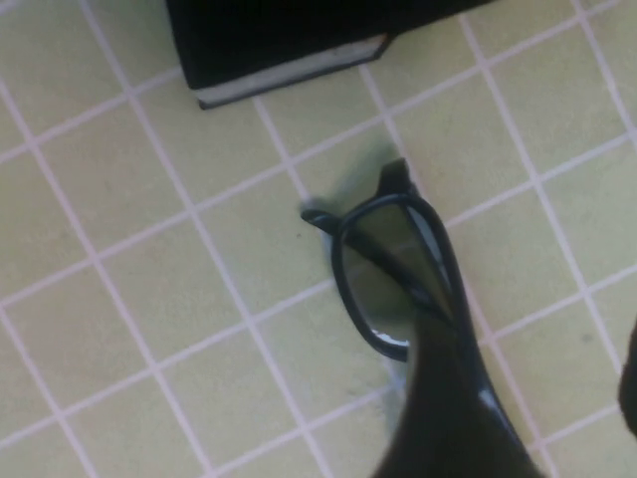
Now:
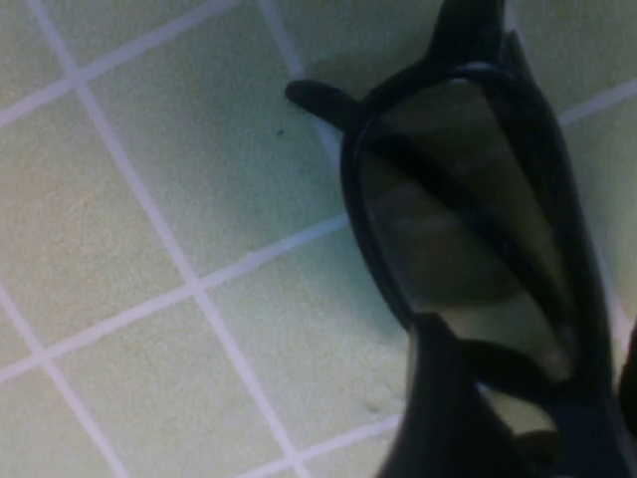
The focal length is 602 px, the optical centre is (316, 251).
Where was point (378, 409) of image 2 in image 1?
[355, 393]
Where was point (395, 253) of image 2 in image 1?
[361, 299]
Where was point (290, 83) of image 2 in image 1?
[304, 210]
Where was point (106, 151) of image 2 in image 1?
[203, 246]
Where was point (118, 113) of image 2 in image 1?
[212, 226]
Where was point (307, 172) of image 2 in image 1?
[312, 256]
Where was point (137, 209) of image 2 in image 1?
[218, 278]
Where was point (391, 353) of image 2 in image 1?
[361, 358]
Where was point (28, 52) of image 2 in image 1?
[165, 195]
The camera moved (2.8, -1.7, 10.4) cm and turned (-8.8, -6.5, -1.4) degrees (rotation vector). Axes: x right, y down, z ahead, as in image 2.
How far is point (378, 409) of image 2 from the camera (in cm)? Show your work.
Same point in image 1: (355, 393)
Lens distortion: small
Without the rotation = (355, 393) rotated by (8.8, 6.5, 1.4) degrees = (420, 301)
Shift in y = 301 - 409 = -108 px
Pixels from centre = 301 - 251 = 50 px
Depth = (focal length * move down - pixels from centre * move ahead) / shift = (602 * (-1.7) - 50 * 10.4) / (-108) = (-1023.4 - 520) / (-108) = -1543.4 / (-108) = 14.3 cm
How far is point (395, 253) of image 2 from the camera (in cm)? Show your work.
Same point in image 1: (361, 299)
Lens distortion: small
Without the rotation = (361, 299) rotated by (8.8, 6.5, 1.4) degrees = (431, 208)
Shift in y = 208 - 253 = -45 px
Pixels from centre = 208 - 251 = -43 px
Depth = (focal length * move down - pixels from centre * move ahead) / shift = (602 * (-1.7) - (-43) * 10.4) / (-45) = (-1023.4 - (-447.2)) / (-45) = -576.2 / (-45) = 12.8 cm
